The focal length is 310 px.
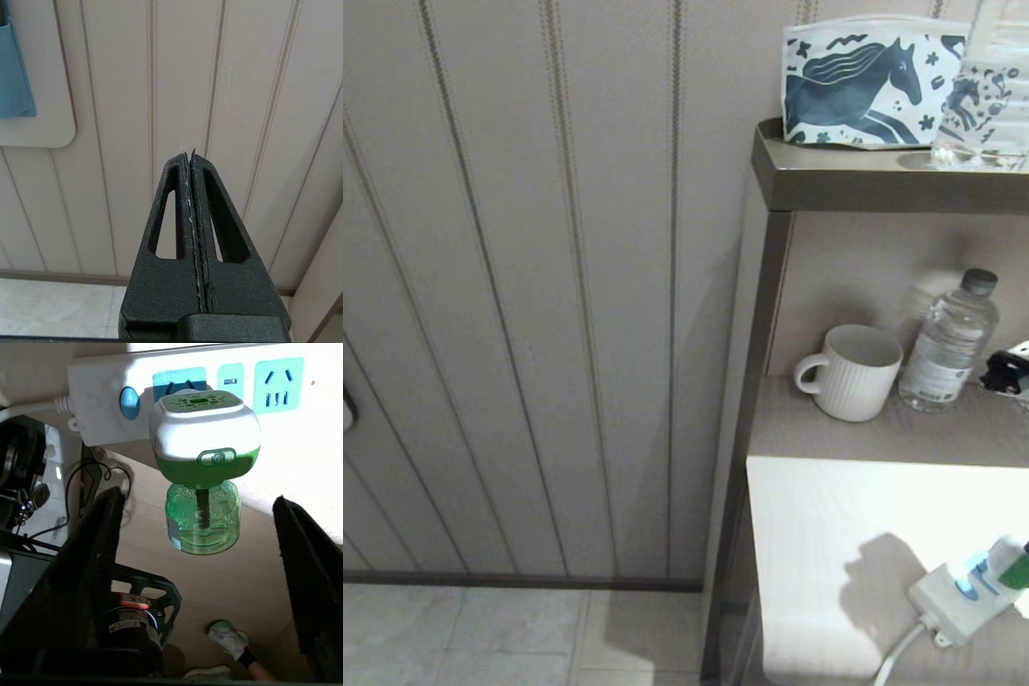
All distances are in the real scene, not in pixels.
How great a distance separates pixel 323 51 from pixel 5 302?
115.9 centimetres

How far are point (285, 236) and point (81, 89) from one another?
693mm

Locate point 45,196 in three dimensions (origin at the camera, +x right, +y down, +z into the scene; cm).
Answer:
(-34.5, 6.8, 82.5)

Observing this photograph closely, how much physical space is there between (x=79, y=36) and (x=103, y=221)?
0.51 meters

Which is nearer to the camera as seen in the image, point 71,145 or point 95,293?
point 71,145

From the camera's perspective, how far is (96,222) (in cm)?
89.5

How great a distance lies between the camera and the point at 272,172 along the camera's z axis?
30.40 inches

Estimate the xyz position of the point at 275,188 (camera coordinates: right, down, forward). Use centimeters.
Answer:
(26.4, 4.5, 80.3)

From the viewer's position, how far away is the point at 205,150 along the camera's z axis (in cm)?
73.0

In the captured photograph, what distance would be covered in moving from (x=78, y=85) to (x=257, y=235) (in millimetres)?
639

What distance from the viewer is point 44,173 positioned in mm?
774

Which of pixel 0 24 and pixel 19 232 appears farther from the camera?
pixel 19 232

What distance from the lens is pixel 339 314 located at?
1.03 m

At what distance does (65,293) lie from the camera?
3.397ft

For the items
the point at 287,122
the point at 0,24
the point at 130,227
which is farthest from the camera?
the point at 130,227

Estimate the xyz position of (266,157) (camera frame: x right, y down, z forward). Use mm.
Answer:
(224, -32, 744)

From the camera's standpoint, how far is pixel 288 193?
0.81m

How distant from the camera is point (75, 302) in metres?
1.01

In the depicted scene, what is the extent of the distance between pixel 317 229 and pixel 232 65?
560 mm

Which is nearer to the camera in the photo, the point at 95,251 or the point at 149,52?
the point at 149,52

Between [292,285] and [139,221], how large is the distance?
60.0 cm

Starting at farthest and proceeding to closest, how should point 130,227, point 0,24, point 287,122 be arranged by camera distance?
point 130,227, point 287,122, point 0,24

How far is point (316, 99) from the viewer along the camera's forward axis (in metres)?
0.65
